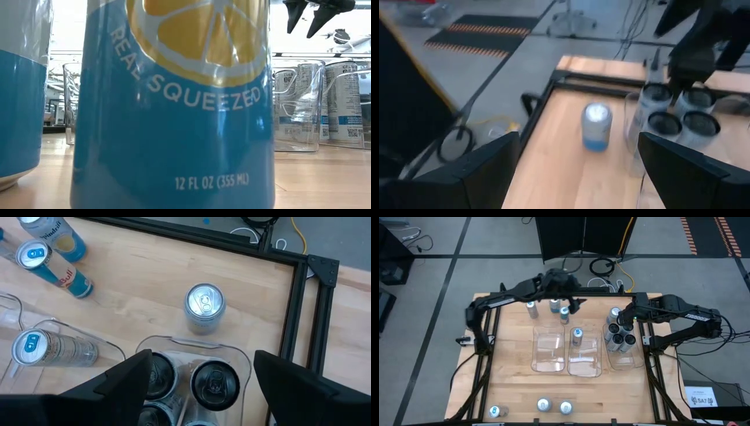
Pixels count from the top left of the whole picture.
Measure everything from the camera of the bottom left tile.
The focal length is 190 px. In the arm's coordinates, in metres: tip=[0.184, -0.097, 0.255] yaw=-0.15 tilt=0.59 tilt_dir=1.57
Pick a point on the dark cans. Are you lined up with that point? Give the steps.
Dark cans: at (214, 380)
Going straight down, the gripper lands at: (205, 359)
Offset right in the image ≈ 0.011 m
Offset up in the image ≈ -0.023 m
Image right, in the arm's axes = (cos(yaw), sin(yaw)) = (cos(-0.15), sin(-0.15)) = (0.989, -0.149)
Image up, in the arm's axes = (-sin(yaw), cos(yaw)) = (0.149, 0.989)
Move = offset right · image right + offset up · image up = 0.011 · (0.989, -0.149) + (-0.023) · (0.149, 0.989) = (0.007, -0.024) m
Target = tip + move = (0.184, -0.097) + (0.007, -0.024) = (0.191, -0.121) m
Length of the move = √(0.007² + (-0.024)²) = 0.025 m
Lined up (within 0.02 m)? 0.025 ≥ 0.02, so no
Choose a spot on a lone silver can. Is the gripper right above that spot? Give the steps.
Lone silver can: at (204, 307)
Going straight down, the gripper lands at: (205, 359)
Offset right in the image ≈ 0.000 m
Offset up in the image ≈ 0.076 m
Image right, in the arm's axes = (cos(yaw), sin(yaw)) = (cos(-0.15), sin(-0.15)) = (0.989, -0.149)
Image up, in the arm's axes = (-sin(yaw), cos(yaw)) = (0.149, 0.989)
Move = offset right · image right + offset up · image up = 0.000 · (0.989, -0.149) + 0.076 · (0.149, 0.989) = (0.011, 0.075) m
Target = tip + move = (0.184, -0.097) + (0.011, 0.075) = (0.195, -0.022) m
Length of the move = √(0.011² + 0.075²) = 0.076 m
Lined up (within 0.02 m)? 0.076 ≥ 0.02, so no
